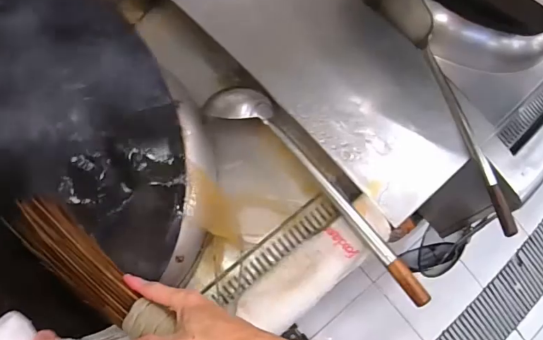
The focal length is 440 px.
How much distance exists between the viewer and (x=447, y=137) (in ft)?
2.40

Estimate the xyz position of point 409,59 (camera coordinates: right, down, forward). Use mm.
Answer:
(262, -223, 796)

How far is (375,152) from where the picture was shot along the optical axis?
28.26 inches

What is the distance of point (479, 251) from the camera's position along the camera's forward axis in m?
1.37

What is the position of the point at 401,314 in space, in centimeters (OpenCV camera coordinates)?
(44.5, 47.7, 136.6)

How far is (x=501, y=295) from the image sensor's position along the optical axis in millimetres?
1392

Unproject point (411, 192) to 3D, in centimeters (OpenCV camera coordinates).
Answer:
(22.7, 3.2, 68.1)

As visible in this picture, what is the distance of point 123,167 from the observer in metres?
0.61

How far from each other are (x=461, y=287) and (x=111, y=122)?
127.8 centimetres

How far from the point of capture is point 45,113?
531mm

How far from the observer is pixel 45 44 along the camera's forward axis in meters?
0.49

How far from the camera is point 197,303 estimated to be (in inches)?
15.23

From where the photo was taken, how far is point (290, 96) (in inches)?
30.20
